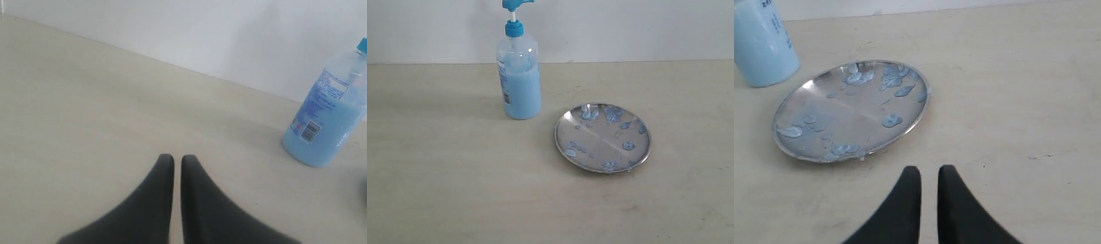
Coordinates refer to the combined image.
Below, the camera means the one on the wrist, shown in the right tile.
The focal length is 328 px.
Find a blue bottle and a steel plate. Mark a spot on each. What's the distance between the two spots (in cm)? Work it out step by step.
Blue bottle: at (756, 27), depth ≈ 45.7 cm
Steel plate: at (852, 109), depth ≈ 43.2 cm
Offset in the image plane ≈ 17.7 cm
Depth offset = 45.7 − 43.2 = 2.5 cm
Distance = √(offset in the image plane² + depth offset²) = √(17.7² + 2.5²) = 17.9 cm
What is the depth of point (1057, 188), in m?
0.30
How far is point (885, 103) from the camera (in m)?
0.43
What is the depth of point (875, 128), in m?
0.40
